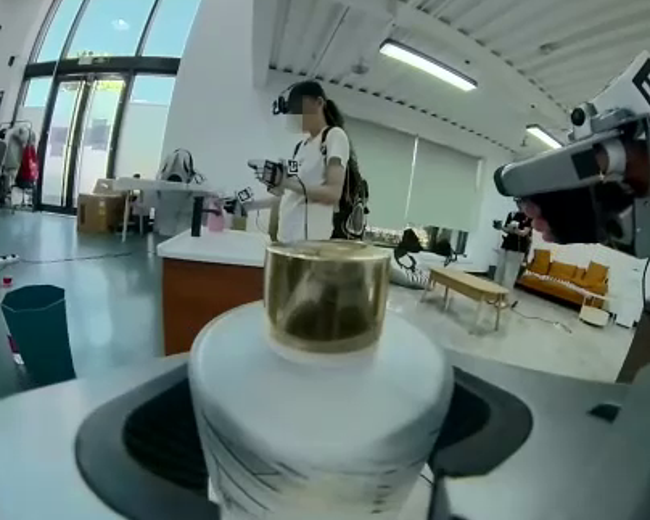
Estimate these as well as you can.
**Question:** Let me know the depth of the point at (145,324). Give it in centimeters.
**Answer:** 106.0 cm

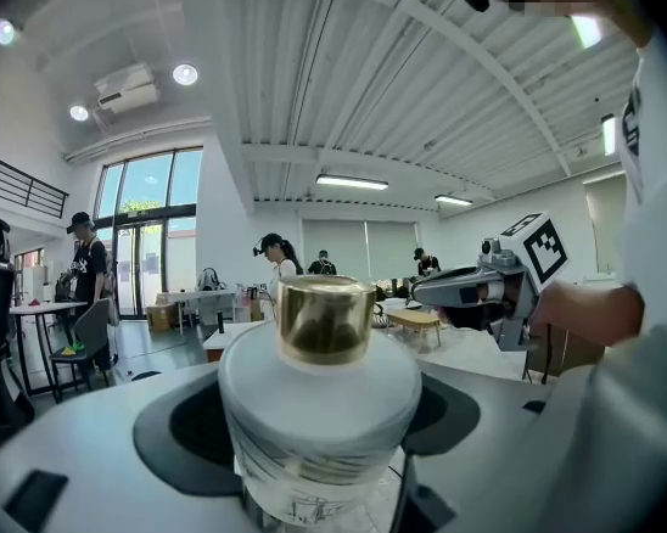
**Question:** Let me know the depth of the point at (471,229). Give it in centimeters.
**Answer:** 435.4 cm

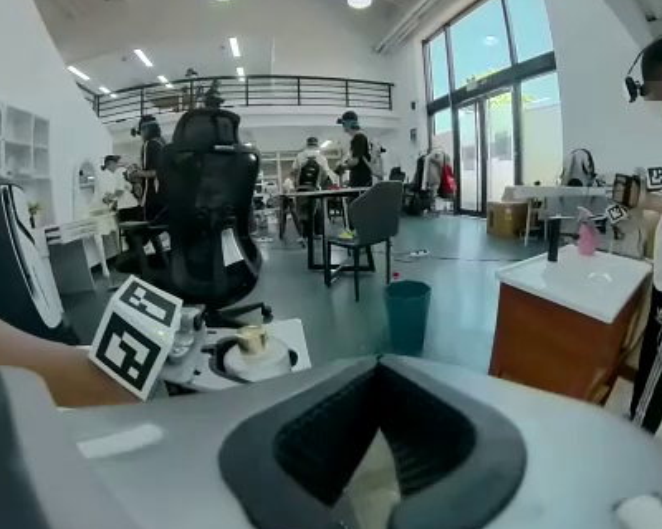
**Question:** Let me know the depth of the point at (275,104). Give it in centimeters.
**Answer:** 485.9 cm

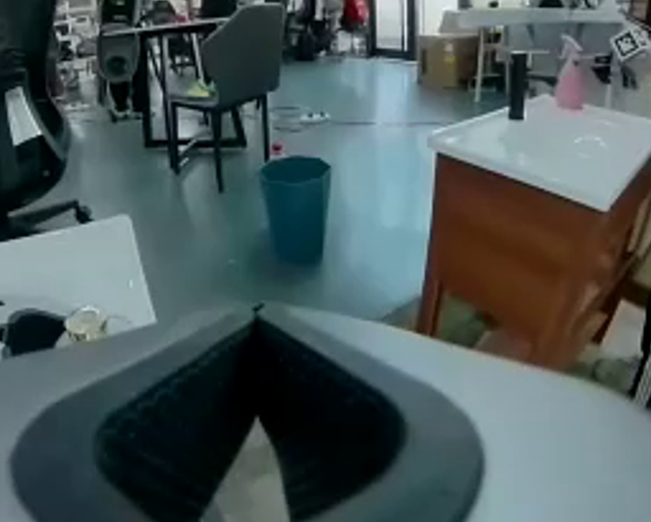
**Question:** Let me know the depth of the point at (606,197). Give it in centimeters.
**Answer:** 60.7 cm

